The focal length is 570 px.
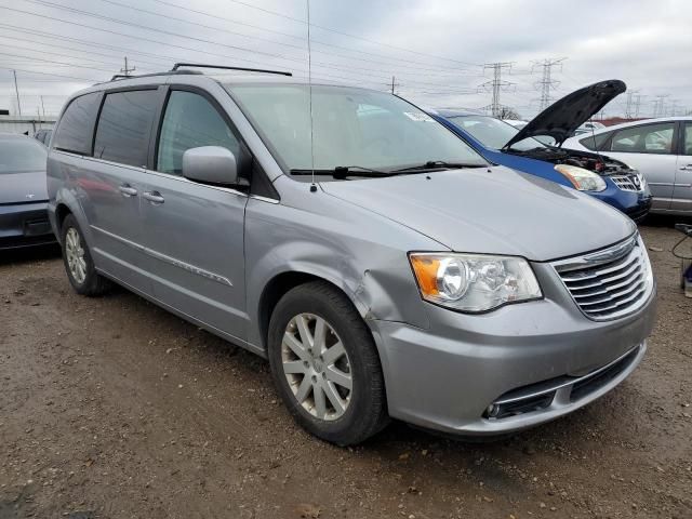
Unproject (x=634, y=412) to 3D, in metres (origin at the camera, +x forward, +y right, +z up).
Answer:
(2.94, 1.48, -0.79)

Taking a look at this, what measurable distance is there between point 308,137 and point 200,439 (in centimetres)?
161

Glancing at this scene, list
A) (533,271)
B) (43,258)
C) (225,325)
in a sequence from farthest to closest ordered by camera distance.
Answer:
1. (43,258)
2. (225,325)
3. (533,271)

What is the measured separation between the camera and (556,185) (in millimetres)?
3264

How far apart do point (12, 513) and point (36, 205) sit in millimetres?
4779

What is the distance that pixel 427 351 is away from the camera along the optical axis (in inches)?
84.7

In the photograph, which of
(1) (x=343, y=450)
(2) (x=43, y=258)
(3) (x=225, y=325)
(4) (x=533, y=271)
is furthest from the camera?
(2) (x=43, y=258)

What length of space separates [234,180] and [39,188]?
4.74 meters

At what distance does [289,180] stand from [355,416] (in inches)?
44.1

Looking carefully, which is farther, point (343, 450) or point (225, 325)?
point (225, 325)

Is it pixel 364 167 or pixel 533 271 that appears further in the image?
pixel 364 167

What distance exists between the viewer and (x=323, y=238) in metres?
2.47

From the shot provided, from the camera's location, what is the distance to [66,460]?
2.62 meters

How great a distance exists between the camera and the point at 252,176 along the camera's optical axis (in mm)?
2822

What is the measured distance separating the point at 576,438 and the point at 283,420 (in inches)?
56.2

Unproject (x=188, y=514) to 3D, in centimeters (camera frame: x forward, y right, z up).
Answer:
(225, -62, -100)

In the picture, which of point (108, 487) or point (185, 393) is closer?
point (108, 487)

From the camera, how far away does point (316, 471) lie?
250cm

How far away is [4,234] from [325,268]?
200 inches

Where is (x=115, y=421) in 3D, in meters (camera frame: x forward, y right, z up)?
(2.94, -1.19, -0.83)

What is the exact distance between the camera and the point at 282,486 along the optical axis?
2410 mm

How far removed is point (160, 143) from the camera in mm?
3570

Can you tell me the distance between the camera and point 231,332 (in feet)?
10.2
